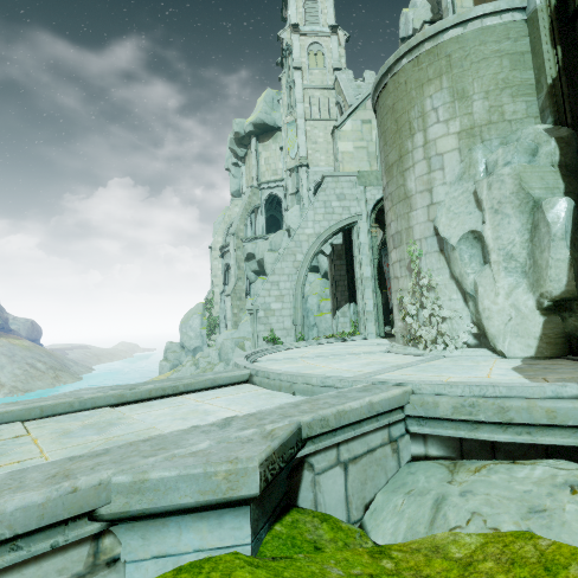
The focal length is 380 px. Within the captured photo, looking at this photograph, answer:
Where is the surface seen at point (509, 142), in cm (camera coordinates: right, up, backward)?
(483, 320, -788)

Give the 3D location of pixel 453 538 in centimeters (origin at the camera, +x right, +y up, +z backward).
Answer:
(111, -167, -255)

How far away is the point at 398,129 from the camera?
9.80 m

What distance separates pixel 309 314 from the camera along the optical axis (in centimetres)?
3254

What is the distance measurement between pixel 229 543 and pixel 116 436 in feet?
6.43

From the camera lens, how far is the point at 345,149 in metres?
17.4

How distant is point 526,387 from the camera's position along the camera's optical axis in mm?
3874

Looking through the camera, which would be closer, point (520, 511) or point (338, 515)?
point (520, 511)

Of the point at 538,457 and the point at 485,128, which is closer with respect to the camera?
the point at 538,457

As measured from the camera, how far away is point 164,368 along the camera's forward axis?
5052 centimetres

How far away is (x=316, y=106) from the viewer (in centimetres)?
3823

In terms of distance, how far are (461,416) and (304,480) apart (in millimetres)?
1867

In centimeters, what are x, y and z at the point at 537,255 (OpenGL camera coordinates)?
(463, 63, -676)

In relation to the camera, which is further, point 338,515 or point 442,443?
point 442,443

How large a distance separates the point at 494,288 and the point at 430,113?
458cm

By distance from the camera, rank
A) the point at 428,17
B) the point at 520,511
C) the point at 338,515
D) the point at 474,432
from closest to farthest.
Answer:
the point at 520,511, the point at 338,515, the point at 474,432, the point at 428,17

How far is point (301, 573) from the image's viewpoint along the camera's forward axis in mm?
1923

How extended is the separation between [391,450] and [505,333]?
4511 mm

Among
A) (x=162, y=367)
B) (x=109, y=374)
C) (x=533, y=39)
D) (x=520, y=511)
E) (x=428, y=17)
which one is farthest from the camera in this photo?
(x=109, y=374)

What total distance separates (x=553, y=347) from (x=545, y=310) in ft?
2.28

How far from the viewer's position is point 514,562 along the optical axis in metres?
2.19

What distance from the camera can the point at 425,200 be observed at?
902cm

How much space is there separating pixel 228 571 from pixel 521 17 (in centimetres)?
1120
